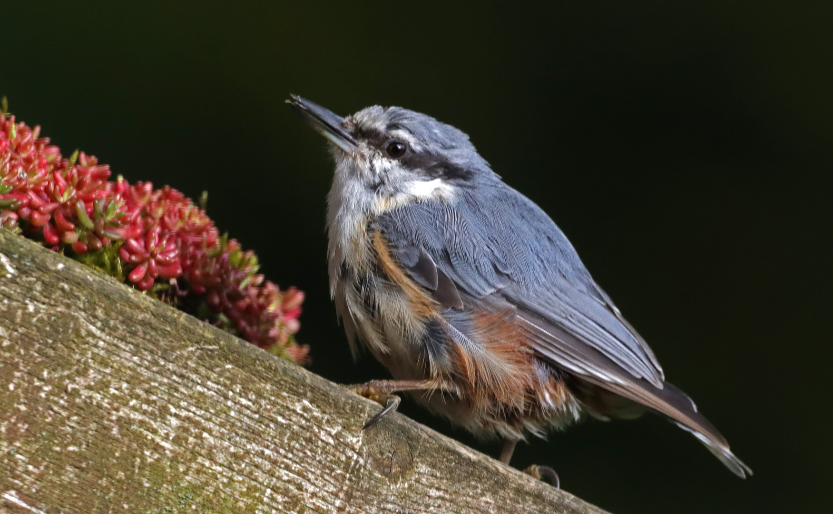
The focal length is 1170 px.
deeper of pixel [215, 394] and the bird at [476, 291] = bird at [476, 291]
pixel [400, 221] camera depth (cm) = 26
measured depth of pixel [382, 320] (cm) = 24
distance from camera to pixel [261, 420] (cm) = 18
